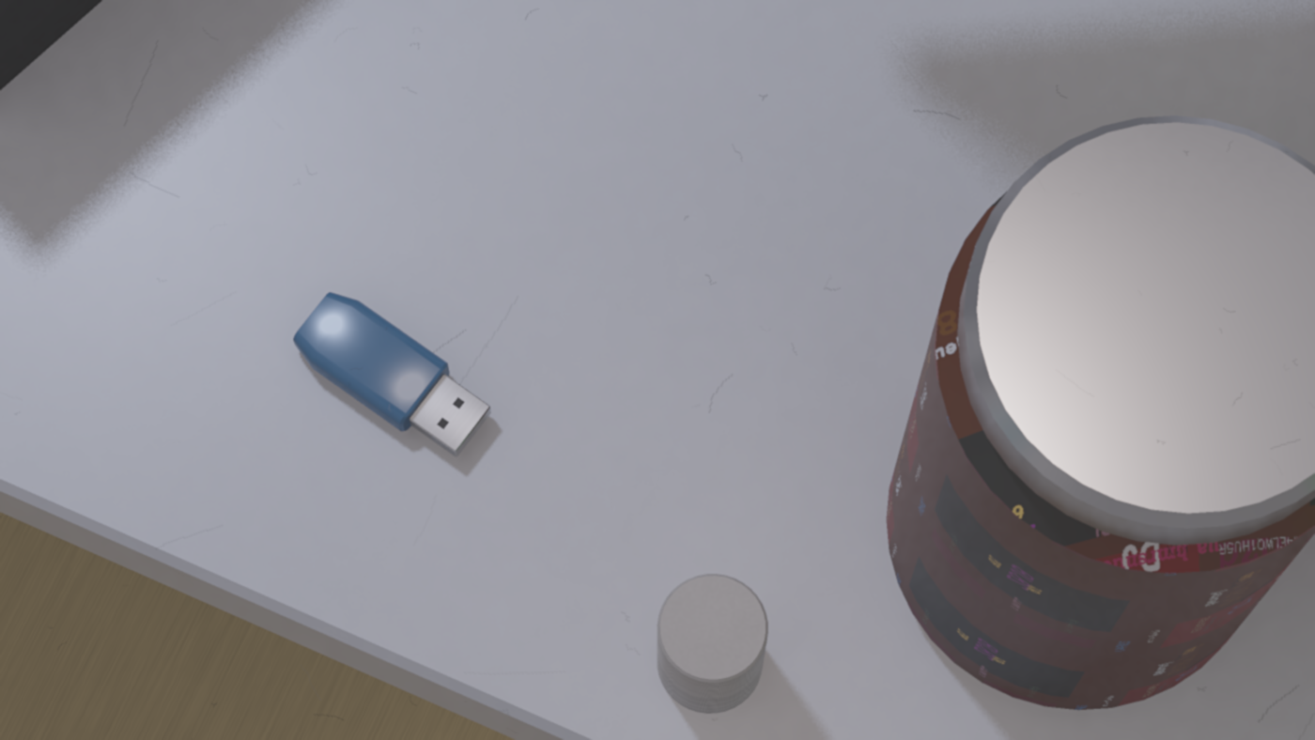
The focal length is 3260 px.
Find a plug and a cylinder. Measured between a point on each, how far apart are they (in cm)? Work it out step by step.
Plug: pixel (389, 372), depth ~ 66.0 cm
Cylinder: pixel (711, 642), depth ~ 62.0 cm
Gap across the image ~ 8.3 cm
Depth gap = 66.0 - 62.0 = 4.0 cm
Total distance = sqrt(gap across the image**2 + depth gap**2) = sqrt(8.3**2 + 4.0**2) = 9.2 cm
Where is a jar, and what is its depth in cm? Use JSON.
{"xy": [1115, 414], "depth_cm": 51.8}
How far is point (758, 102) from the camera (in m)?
0.687
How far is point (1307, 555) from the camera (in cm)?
65.9
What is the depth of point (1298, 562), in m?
0.658
